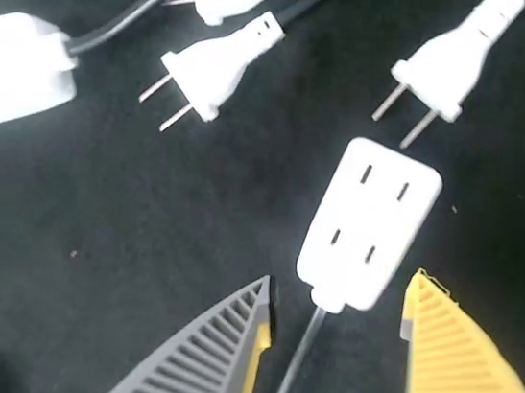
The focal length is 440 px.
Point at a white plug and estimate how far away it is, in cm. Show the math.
Pixel: (442, 70)
Edges: (420, 47), (476, 81)
Span in the image = sqrt((476 - 420)^2 + (81 - 47)^2) = 66 px
Real span: about 2.1 cm
Distance from the camera = focal length * real span / span in the image = 440 * 2.1 / 66 = 14.0 cm
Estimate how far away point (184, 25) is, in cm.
15.9
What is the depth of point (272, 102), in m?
0.157
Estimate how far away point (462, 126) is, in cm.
14.7
